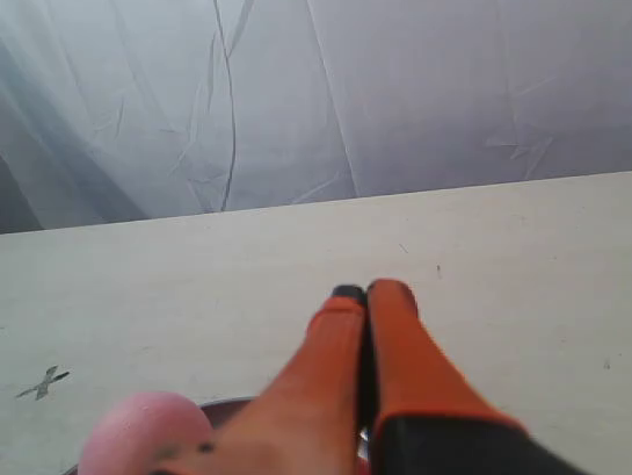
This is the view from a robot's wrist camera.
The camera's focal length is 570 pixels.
peach in frame	Yes
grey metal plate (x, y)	Not in frame
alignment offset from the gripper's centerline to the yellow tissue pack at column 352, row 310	No yellow tissue pack in this image
